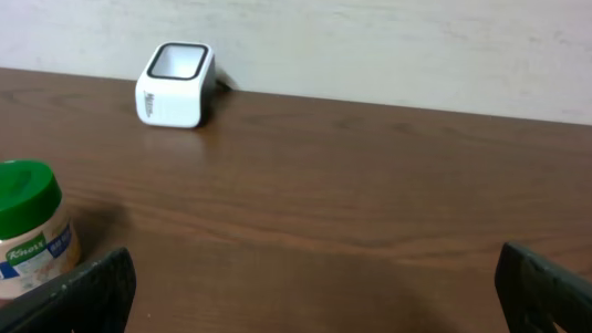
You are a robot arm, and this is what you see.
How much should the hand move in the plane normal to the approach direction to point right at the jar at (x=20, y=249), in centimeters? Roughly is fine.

Move 19 centimeters left and 9 centimeters down.

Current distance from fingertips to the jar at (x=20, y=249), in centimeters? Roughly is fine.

24 centimeters, roughly.

